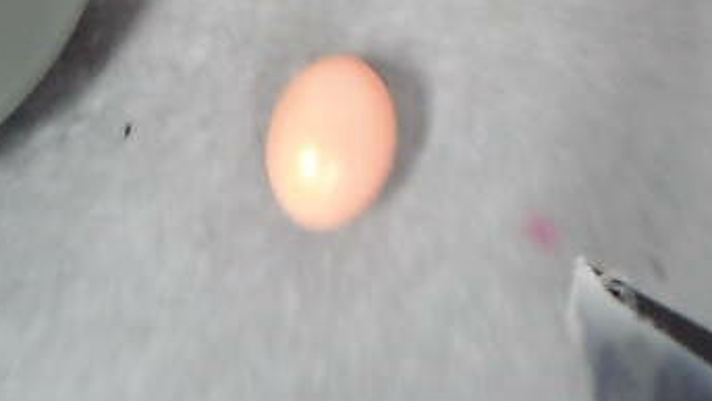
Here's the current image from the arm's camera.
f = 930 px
In the left-right direction, how far is the egg from the fingers? Answer in a sentence.
Answer:
The arm's lateral step to align the jaws with the egg is 1.8 cm right.
How far forward along the approach axis does the egg sit relative to the gripper's fingertips? Answer in a sentence.
Answer:
The approach depth from the fingertips to the egg is about 17.4 cm.
